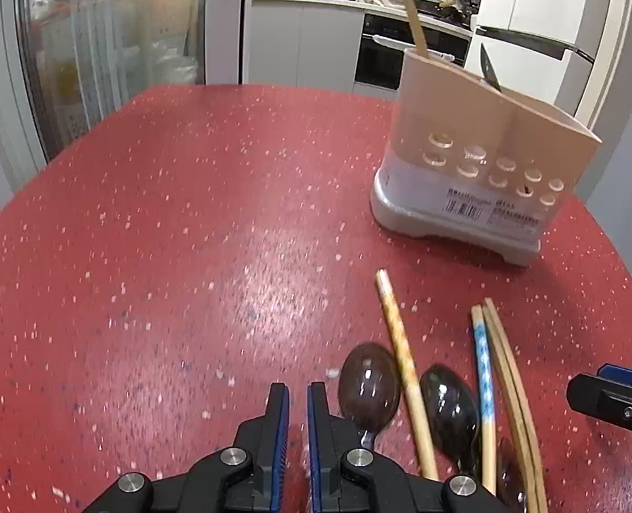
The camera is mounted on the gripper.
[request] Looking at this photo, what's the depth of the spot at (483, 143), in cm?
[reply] 19.0 cm.
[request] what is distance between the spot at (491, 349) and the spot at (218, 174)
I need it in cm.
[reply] 26.2 cm.
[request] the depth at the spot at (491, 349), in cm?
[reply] 17.9 cm.
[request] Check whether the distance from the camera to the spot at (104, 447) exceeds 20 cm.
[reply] Nope.
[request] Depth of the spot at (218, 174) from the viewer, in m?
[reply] 0.288 m.
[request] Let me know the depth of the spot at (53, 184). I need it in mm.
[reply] 273 mm.
